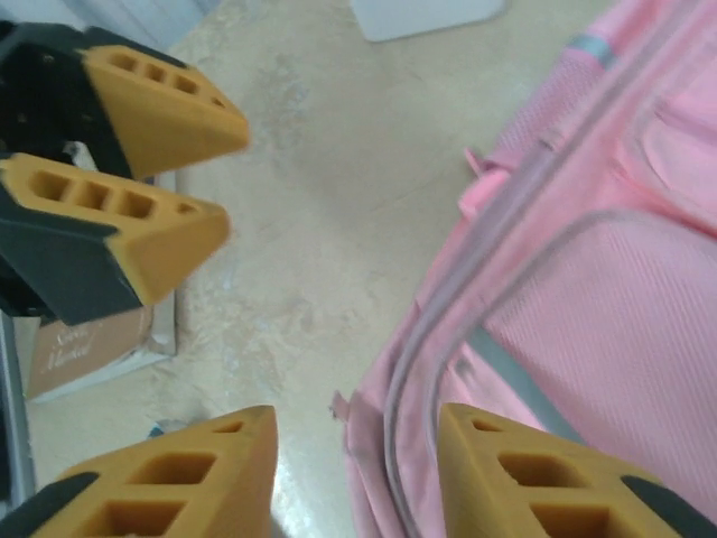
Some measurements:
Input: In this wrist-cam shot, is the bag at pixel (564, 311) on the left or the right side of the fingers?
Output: right
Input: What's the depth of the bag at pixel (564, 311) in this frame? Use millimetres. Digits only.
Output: 183
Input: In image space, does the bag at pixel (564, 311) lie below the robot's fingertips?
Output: no
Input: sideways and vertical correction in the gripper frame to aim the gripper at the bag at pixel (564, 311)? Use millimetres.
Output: 85 right, then 26 down
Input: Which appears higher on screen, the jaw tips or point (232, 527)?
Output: the jaw tips
